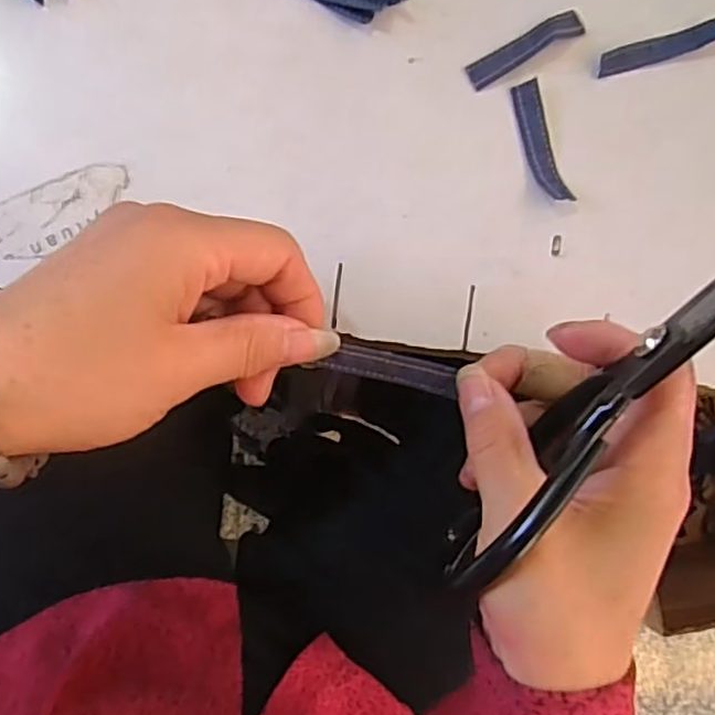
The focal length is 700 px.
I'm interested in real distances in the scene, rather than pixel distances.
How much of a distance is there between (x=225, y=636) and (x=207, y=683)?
0.044 metres

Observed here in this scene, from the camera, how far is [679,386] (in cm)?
23.7

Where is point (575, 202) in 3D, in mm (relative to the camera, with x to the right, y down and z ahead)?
(93, -66, 308)

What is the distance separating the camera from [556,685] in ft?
0.729

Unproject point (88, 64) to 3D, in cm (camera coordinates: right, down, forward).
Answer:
(-10.8, -11.7, 28.0)

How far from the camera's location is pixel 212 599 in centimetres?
46.7

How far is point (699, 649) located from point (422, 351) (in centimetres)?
109.6

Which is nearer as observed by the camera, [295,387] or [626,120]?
[626,120]

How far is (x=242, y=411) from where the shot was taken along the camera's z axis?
1.069 meters

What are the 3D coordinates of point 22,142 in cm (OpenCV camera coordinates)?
(-13.3, -8.5, 27.4)

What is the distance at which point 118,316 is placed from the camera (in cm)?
19.9

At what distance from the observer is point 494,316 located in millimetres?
300

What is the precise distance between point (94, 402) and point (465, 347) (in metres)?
0.158

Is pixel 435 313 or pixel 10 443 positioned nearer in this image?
pixel 10 443

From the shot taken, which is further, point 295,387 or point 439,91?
point 295,387

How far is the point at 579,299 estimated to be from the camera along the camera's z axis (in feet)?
0.985

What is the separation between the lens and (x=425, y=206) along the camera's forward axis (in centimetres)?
29.9

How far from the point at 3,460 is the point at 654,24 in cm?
30.9

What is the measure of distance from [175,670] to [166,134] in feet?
0.967

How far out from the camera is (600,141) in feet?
1.014

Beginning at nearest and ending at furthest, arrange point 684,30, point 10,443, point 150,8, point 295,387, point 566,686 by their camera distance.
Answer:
point 10,443 → point 566,686 → point 150,8 → point 684,30 → point 295,387

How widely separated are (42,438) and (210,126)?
0.502 ft

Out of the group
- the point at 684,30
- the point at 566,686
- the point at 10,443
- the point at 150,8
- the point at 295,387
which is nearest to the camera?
the point at 10,443
